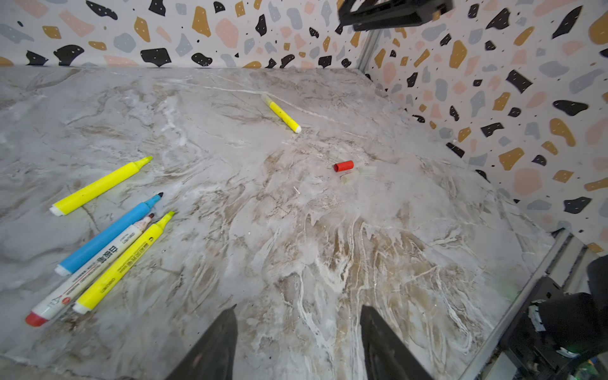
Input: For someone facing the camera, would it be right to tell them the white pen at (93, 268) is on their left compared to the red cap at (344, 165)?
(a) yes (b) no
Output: (b)
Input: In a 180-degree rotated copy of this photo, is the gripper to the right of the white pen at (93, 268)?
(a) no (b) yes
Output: (a)
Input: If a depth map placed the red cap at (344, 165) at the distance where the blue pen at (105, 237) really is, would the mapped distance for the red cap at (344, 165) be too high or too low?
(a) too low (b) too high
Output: (a)
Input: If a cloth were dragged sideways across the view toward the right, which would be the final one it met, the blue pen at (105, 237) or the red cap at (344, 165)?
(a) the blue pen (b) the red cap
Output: (b)
